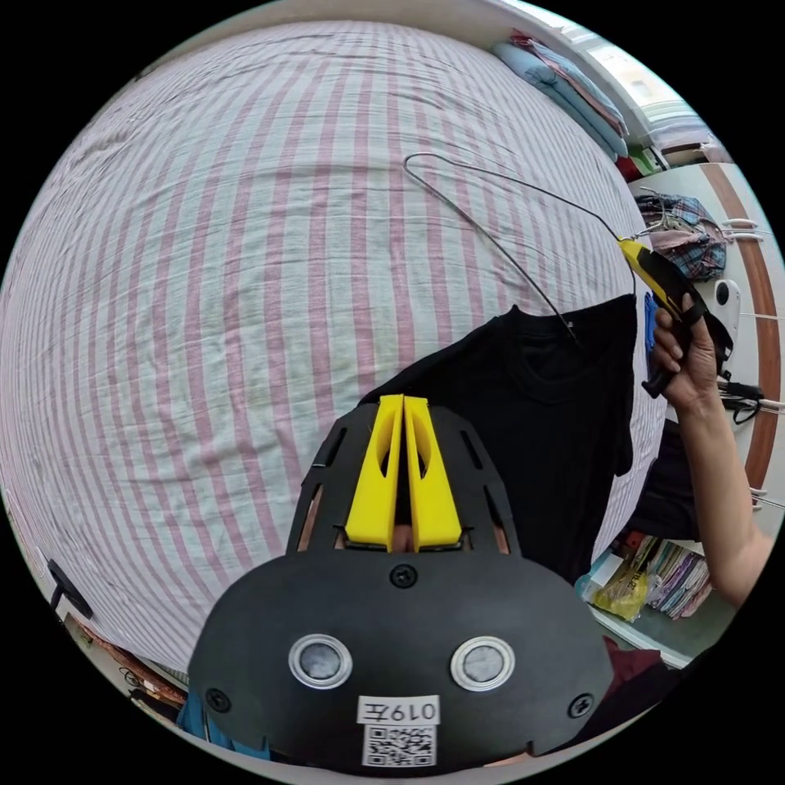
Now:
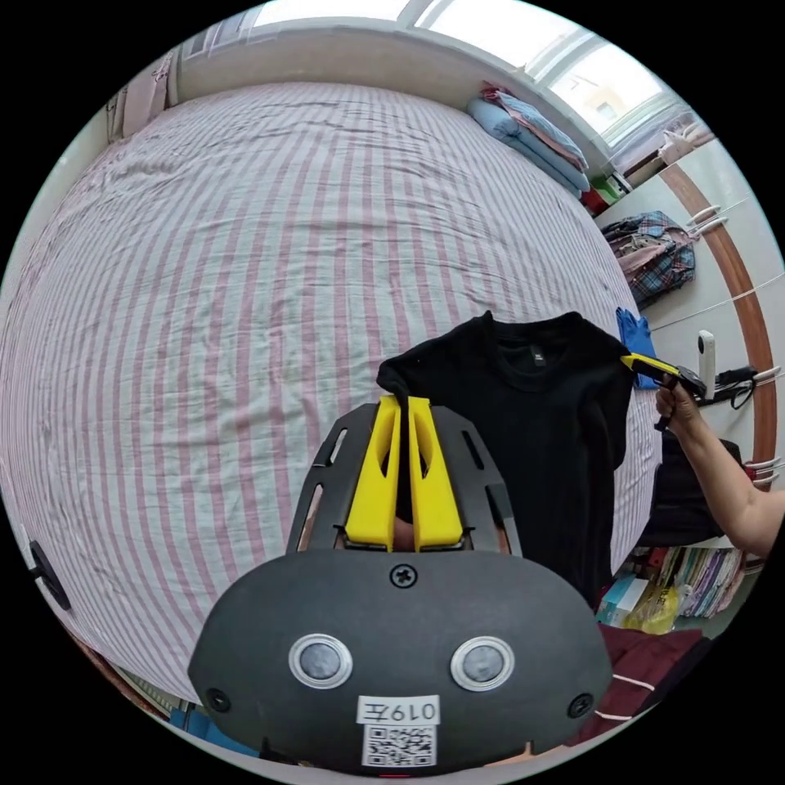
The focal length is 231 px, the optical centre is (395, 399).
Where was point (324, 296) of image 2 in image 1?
[294, 279]
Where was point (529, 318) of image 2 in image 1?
[564, 306]
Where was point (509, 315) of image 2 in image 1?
[543, 301]
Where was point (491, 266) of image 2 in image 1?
[527, 234]
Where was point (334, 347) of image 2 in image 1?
[309, 356]
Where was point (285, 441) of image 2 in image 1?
[262, 476]
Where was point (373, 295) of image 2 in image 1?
[364, 273]
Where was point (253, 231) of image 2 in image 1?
[200, 193]
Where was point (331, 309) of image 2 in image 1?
[305, 299]
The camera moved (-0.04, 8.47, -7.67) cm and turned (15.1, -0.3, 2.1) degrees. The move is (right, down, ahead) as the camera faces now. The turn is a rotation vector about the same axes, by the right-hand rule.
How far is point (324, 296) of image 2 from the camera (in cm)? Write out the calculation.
Match in image 1: (294, 279)
Lens distortion: too large to triangulate
Estimated depth ≈ 29.2 cm
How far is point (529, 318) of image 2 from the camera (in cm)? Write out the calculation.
Match in image 1: (564, 306)
Lens distortion: too large to triangulate
Estimated depth ≈ 39.3 cm
